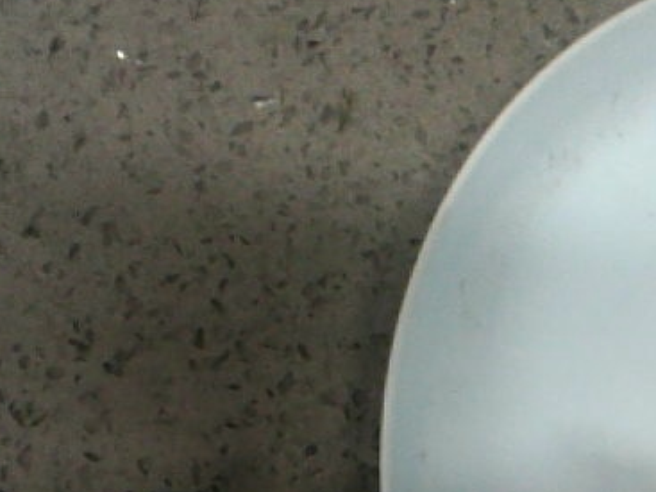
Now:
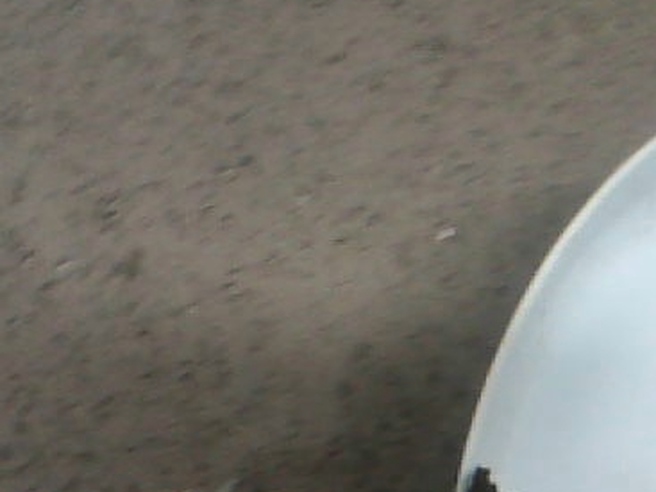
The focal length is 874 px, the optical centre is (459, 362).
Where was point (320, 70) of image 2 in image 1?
out of view
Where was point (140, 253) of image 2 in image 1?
[357, 99]
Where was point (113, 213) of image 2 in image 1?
[325, 47]
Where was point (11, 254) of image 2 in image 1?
[203, 88]
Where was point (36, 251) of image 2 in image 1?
[233, 86]
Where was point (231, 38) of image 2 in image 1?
out of view
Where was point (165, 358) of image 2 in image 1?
[385, 235]
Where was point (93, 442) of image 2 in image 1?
[301, 332]
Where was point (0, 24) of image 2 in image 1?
out of view
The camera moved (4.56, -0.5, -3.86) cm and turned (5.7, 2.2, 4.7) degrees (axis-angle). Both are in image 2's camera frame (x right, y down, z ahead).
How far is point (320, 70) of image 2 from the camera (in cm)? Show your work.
In image 1: out of view, so can't triangulate
Estimated depth ≈ 22.7 cm
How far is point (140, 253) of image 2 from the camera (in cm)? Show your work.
In image 1: (357, 99)
Lens distortion: small
With the camera's turn undone = (357, 99) rotated by (-5.7, -2.2, -4.7) degrees = (308, 200)
Parallax in x = 308 - 140 = 168 px
Pixels from centre = 308 - 459 = -151 px
Depth = (focal length × move right - pixels from centre × move ahead) / parallax = (874 × 4.56 - (-151) × (-3.86)) / 168 = (3985.44 - 582.86) / 168 = 3402.58 / 168 = 20.3 cm
